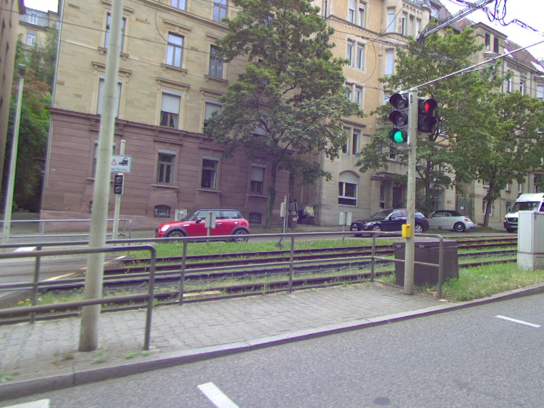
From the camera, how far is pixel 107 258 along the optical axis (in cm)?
1000

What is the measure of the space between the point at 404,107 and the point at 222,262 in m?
5.77

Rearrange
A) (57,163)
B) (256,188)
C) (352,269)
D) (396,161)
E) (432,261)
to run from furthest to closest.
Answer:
(396,161) → (256,188) → (57,163) → (352,269) → (432,261)

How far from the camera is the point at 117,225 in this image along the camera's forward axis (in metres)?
21.2

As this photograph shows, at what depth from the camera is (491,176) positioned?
29.4m

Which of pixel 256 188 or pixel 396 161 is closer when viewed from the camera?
pixel 256 188

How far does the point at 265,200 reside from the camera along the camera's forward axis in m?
22.3

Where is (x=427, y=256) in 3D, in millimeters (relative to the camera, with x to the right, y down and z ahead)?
(2531, 818, 6414)

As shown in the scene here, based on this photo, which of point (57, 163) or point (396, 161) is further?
point (396, 161)

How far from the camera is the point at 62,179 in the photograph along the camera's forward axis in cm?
1995

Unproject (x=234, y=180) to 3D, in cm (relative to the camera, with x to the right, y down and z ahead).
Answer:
(-240, -144, 2495)

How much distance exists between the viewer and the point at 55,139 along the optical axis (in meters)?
19.7

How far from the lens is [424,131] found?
6.33m

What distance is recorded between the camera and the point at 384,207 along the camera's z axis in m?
31.8

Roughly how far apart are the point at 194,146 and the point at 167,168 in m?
5.16

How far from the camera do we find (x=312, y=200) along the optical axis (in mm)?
29225

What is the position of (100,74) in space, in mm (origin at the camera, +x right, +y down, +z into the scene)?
(-1622, -1179, 3656)

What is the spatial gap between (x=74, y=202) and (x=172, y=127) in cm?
657

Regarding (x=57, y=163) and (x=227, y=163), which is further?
(x=227, y=163)

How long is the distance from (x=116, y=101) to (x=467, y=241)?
1883 cm

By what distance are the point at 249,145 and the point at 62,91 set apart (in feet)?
32.7

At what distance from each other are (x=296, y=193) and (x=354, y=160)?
20.2ft

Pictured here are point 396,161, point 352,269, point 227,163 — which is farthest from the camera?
point 396,161
